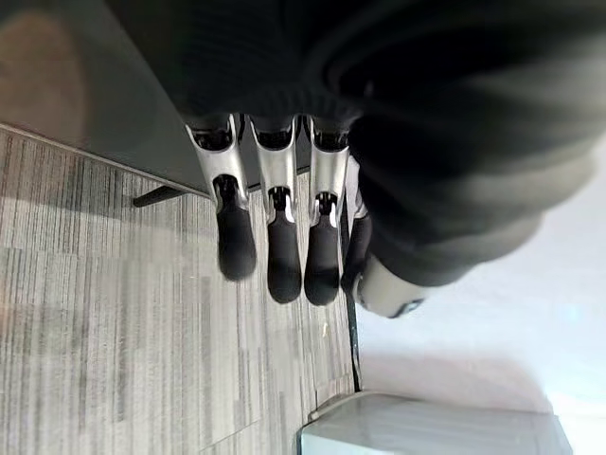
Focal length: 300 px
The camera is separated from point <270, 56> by 6.9 centimetres.
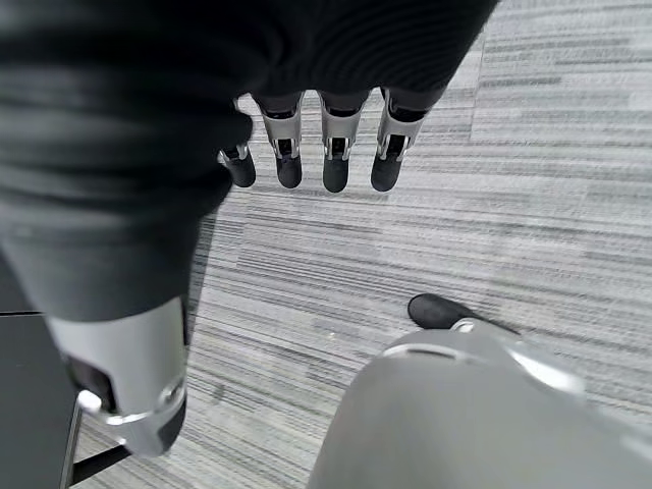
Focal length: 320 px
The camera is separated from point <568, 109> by 52.0 centimetres.
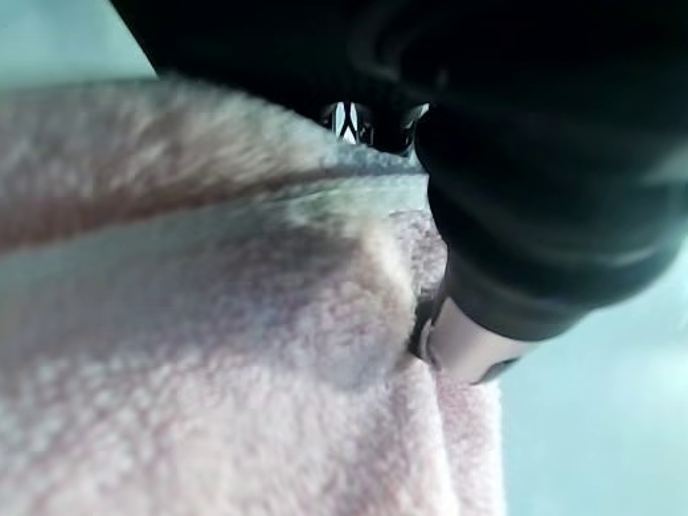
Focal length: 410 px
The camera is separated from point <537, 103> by 5.0 centimetres.
